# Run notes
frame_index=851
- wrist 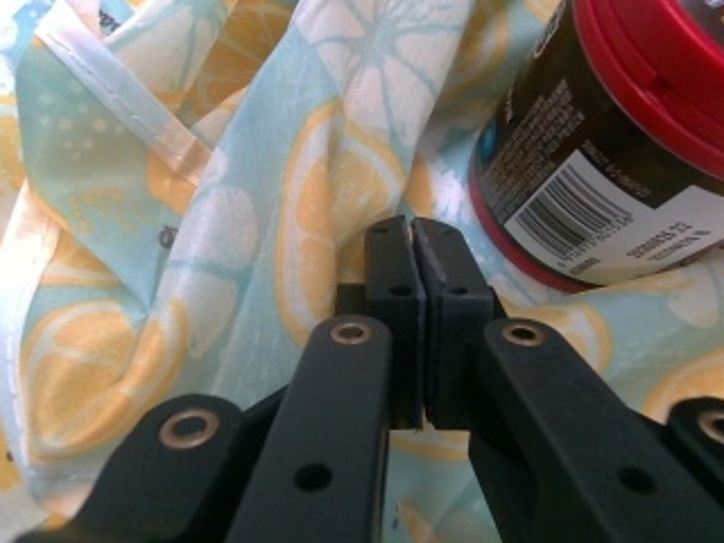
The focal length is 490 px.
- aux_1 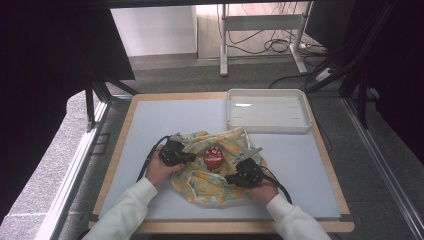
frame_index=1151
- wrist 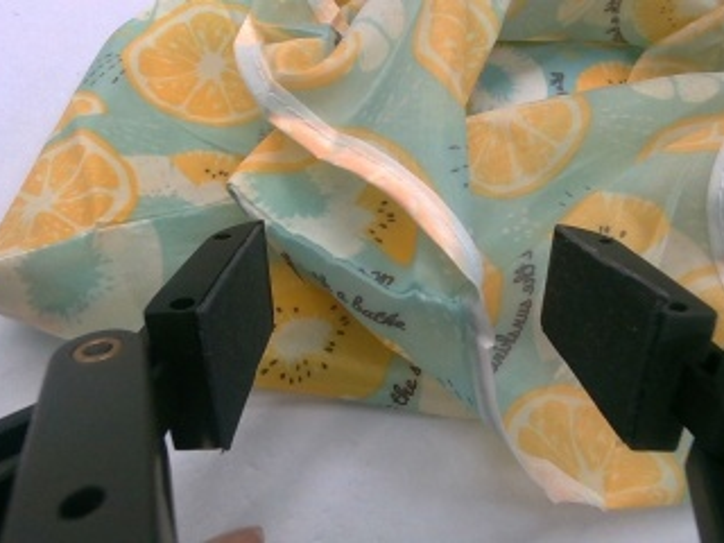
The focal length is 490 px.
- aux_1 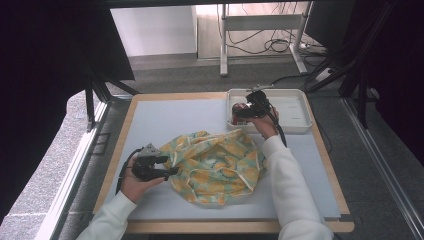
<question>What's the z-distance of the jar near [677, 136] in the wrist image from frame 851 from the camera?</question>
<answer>I'd say 7.9 centimetres.</answer>
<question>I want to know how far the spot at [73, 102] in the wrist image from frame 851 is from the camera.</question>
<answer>Looks like 7.8 centimetres.</answer>
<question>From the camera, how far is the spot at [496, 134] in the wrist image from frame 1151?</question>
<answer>Close to 14.1 centimetres.</answer>
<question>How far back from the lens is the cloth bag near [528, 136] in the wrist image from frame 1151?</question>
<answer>Its depth is about 14.2 centimetres.</answer>
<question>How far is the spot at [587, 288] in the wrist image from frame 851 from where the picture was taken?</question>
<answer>Close to 12.1 centimetres.</answer>
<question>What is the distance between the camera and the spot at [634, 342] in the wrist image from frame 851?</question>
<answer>Its depth is about 11.0 centimetres.</answer>
